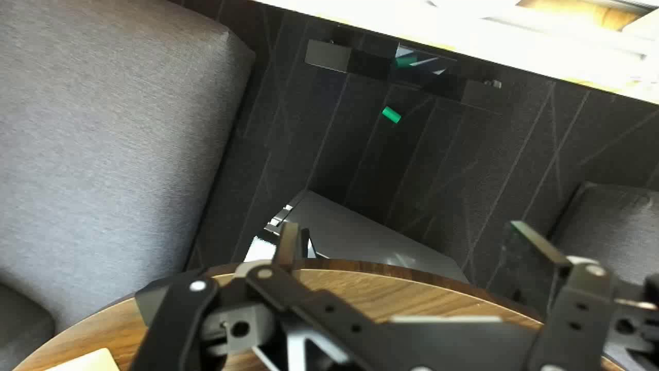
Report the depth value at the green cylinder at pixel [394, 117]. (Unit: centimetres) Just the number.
122.3
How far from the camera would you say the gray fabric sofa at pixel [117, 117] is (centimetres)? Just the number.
92.0
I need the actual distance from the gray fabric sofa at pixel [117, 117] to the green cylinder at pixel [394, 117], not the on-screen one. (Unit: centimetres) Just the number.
78.9
